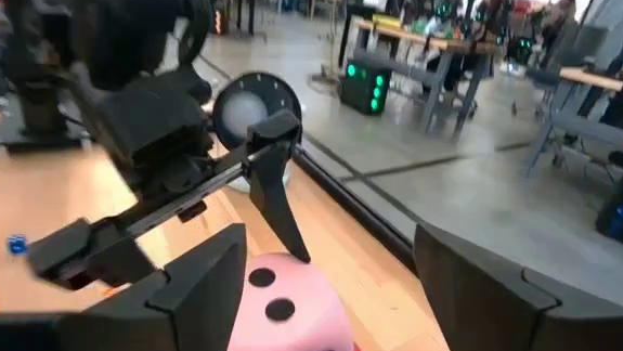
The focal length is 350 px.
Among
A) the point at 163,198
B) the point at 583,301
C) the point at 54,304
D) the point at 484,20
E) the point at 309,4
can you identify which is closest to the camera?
the point at 583,301

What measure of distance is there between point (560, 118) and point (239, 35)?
4213 millimetres

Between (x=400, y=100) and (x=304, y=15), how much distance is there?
237.9cm

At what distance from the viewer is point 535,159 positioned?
2.813 meters

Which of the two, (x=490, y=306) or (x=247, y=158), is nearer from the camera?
(x=490, y=306)

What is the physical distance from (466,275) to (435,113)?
138.03 inches

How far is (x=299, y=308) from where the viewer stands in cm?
19.5

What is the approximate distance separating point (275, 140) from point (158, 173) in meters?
0.080

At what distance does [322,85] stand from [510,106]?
2.389m

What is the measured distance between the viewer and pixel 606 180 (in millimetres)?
2899

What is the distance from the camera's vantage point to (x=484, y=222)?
2.129 m

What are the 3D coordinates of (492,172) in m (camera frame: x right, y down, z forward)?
(1.407, -0.021, 2.776)

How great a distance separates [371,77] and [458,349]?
3.464 metres

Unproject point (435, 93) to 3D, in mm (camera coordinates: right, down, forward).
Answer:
(1083, -719, 3133)

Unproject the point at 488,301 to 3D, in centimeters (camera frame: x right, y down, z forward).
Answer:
(3.6, 2.6, 7.3)

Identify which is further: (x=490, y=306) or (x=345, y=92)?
(x=345, y=92)

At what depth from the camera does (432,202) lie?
2257 millimetres

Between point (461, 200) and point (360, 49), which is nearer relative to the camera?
point (461, 200)

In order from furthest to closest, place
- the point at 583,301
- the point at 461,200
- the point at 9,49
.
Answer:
the point at 461,200 → the point at 9,49 → the point at 583,301

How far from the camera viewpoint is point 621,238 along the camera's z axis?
2127 mm

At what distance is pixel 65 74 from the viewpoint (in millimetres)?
262

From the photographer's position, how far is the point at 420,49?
135.34 inches

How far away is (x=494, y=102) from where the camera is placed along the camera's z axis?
4547mm
